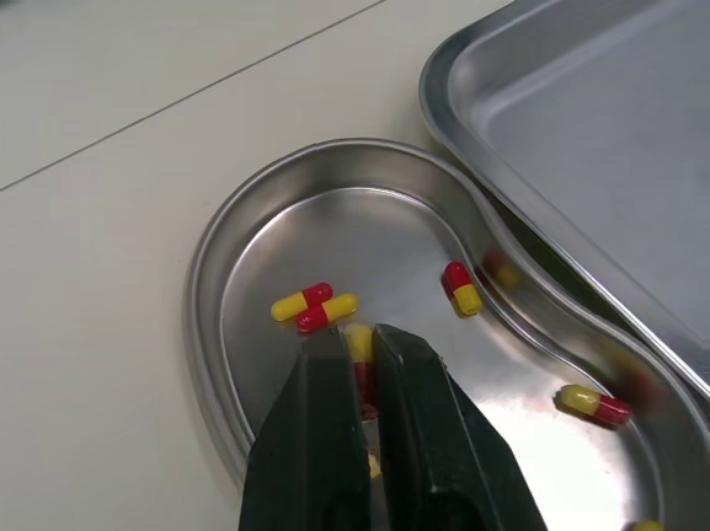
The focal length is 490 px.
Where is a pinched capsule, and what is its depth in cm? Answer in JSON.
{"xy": [298, 301], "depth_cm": 16.9}
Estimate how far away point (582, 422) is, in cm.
14.6
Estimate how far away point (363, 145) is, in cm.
17.9
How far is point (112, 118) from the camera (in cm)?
23.5
